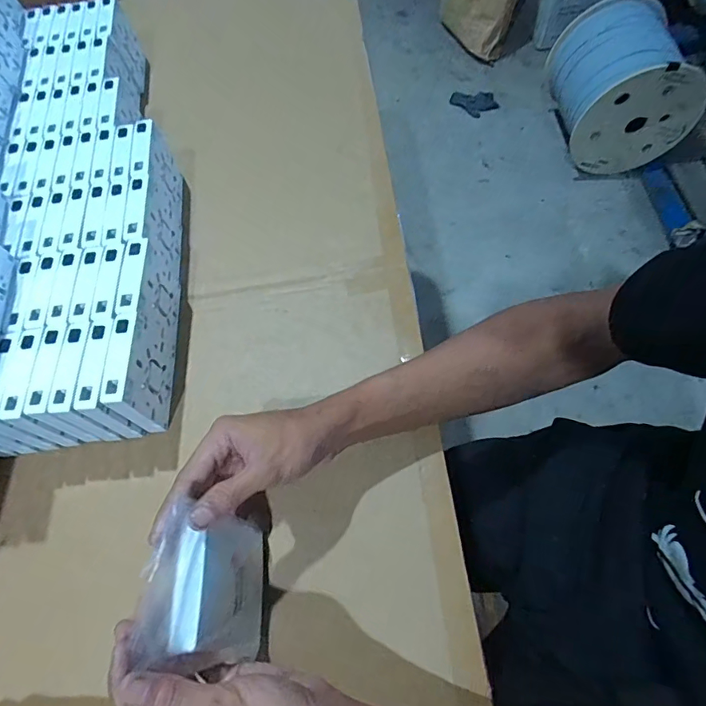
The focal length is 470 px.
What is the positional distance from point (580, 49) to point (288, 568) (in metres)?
1.58

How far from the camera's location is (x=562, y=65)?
1.39 metres

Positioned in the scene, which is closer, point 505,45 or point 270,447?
point 270,447

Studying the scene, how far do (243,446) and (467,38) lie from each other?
194.0cm

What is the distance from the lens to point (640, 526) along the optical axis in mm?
400

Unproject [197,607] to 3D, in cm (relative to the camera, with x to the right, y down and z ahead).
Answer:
(-10.3, 16.9, 31.3)

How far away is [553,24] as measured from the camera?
5.546 ft

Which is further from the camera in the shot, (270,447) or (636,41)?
(636,41)

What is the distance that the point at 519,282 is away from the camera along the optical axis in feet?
4.54

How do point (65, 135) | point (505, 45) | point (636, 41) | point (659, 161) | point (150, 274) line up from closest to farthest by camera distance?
point (150, 274) < point (65, 135) < point (636, 41) < point (659, 161) < point (505, 45)

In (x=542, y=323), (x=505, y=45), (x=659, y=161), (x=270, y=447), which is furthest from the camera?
(x=505, y=45)

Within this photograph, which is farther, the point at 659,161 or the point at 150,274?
the point at 659,161

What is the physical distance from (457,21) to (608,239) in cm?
98.4

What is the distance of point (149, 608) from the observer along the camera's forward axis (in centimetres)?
29.6

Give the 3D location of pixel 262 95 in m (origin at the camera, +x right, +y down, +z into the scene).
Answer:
(-0.138, -0.393, 0.719)

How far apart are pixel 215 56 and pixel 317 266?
447 millimetres

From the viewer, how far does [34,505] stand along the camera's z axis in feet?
1.46

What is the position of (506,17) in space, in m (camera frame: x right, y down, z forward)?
(0.540, -1.180, 1.658)

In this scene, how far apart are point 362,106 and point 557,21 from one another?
5.064 feet

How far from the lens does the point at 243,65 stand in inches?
28.05

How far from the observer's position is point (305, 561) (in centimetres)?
40.6

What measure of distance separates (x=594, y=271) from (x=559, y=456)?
3.479 ft

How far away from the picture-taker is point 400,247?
52.9 centimetres
